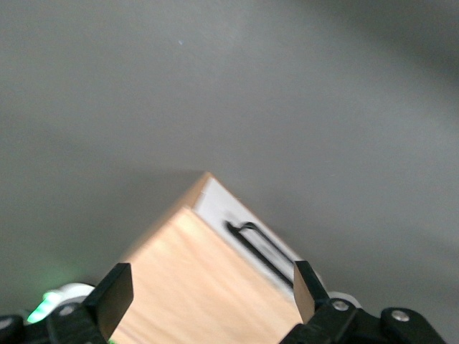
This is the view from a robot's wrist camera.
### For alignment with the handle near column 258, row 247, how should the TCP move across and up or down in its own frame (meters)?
right by 0.053, then down by 0.080

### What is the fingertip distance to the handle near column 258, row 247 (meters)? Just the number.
0.295

